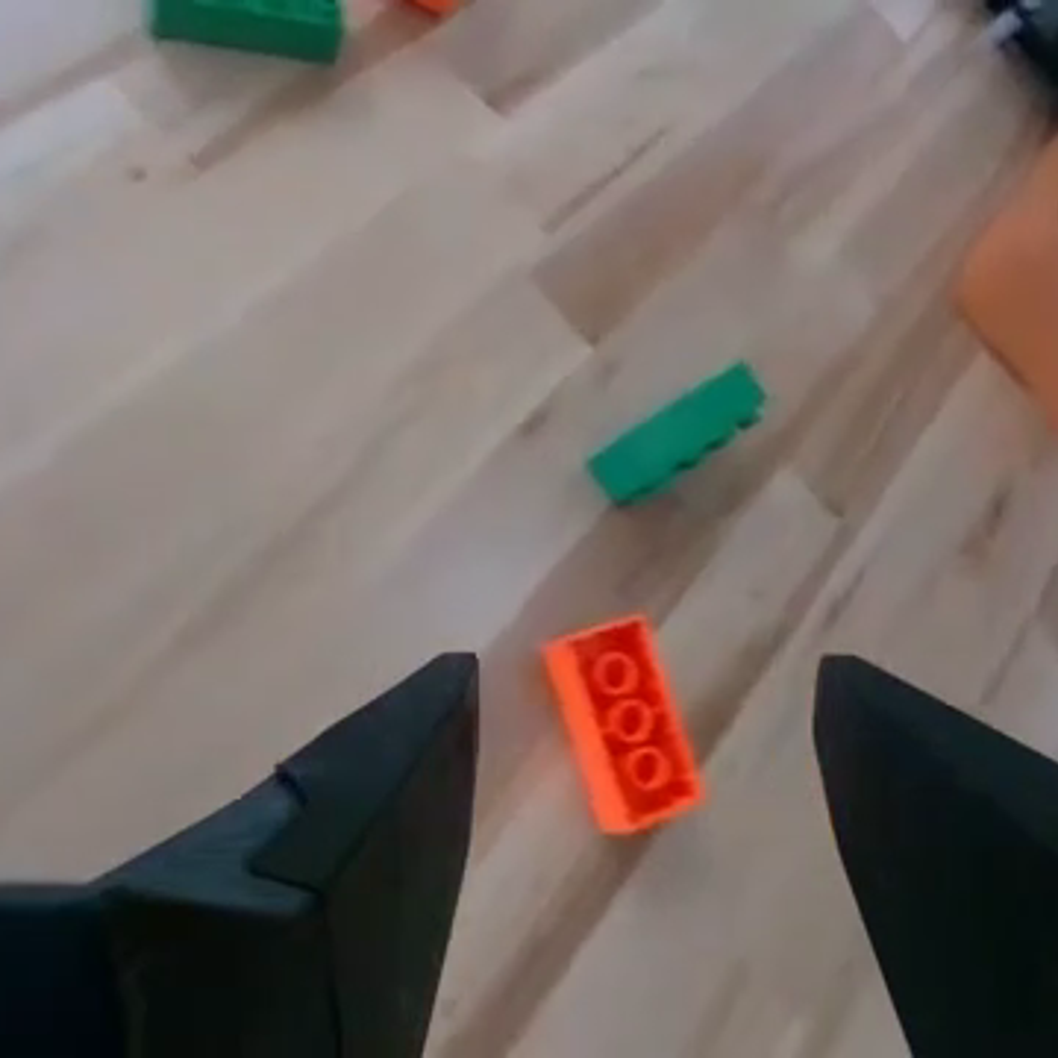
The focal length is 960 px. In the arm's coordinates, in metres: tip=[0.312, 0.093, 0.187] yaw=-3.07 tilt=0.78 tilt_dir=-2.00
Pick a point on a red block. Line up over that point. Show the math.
Red block: at (618, 724)
Where the gripper would land: (321, 797)
Gap right in the picture ≈ 0.093 m
Gap up in the picture ≈ 0.024 m
Picture right, in the arm's axes = (cos(yaw), sin(yaw)) = (cos(-3.07), sin(-3.07)) = (-0.997, -0.072)
Picture up, in the arm's axes = (-sin(yaw), cos(yaw)) = (0.072, -0.997)
Move = gap right × picture right + gap up × picture up = 0.093 × (-0.997, -0.072) + 0.024 × (0.072, -0.997) = (-0.091, -0.031) m
Target = tip + move = (0.312, 0.093) + (-0.091, -0.031) = (0.221, 0.062) m
Distance to move = √((-0.091)² + (-0.031)²) = 0.096 m
Lined up already (within 0.02 m)? 0.096 ≥ 0.02, so no
